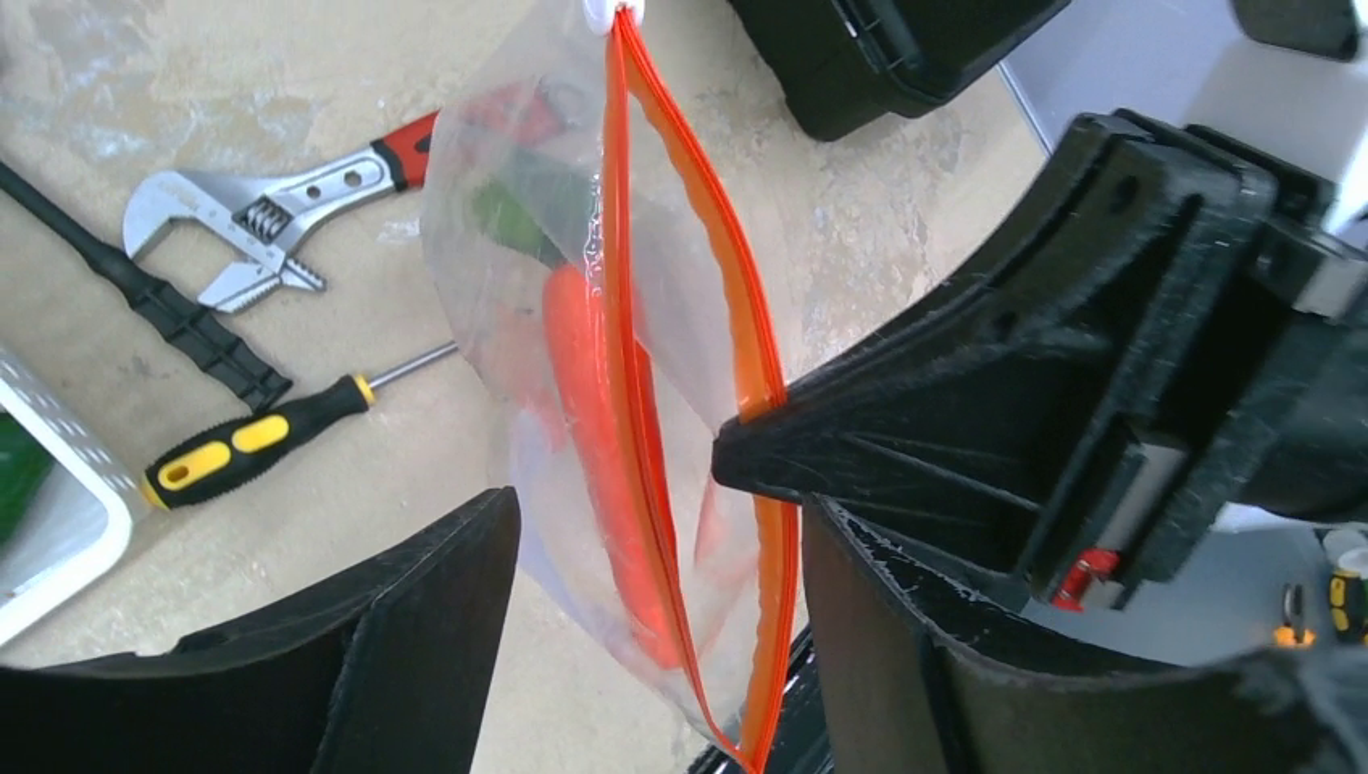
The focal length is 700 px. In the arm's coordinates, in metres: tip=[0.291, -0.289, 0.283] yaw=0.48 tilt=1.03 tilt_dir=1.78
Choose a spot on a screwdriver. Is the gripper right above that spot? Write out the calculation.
Screwdriver: at (212, 463)
Going straight down, the gripper lands at: (485, 493)
Offset right in the picture ~ -0.125 m
Offset up in the picture ~ 0.013 m
Picture right, in the arm's axes = (cos(yaw), sin(yaw)) = (cos(0.48), sin(0.48)) = (0.887, 0.462)
Picture up, in the arm's axes = (-sin(yaw), cos(yaw)) = (-0.462, 0.887)
Move = offset right * picture right + offset up * picture up = -0.125 * (0.887, 0.462) + 0.013 * (-0.462, 0.887) = (-0.117, -0.046) m
Target = tip + move = (0.291, -0.289) + (-0.117, -0.046) = (0.174, -0.335) m
Length of the move = sqrt((-0.117)**2 + (-0.046)**2) = 0.126 m
Lined up (within 0.02 m)? 0.126 >= 0.02, so no
